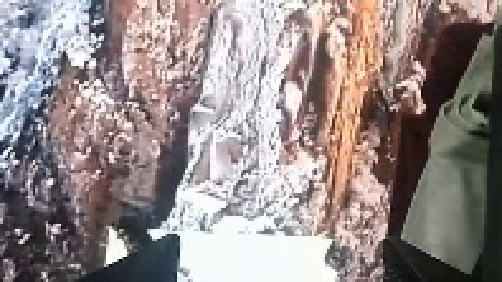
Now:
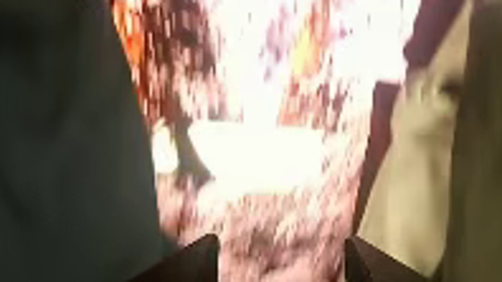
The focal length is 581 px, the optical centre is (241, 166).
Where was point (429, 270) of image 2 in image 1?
[460, 266]
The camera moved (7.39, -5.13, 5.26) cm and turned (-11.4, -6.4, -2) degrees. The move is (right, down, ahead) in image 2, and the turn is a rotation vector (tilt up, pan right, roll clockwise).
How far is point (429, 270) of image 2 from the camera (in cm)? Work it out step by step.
In image 1: (460, 266)
Lens distortion: small
Without the rotation = (460, 266) rotated by (11.4, 6.4, 2) degrees = (532, 160)
Disparity in y = 160 - 270 = -110 px
Pixels from centre = 160 - 166 = -6 px
Depth = (focal length * move down - pixels from centre * move ahead) / disparity = (581 * (-5.13) - (-6) * 5.26) / (-110) = (-2980.53 - (-31.56)) / (-110) = -2948.97 / (-110) = 26.8 cm
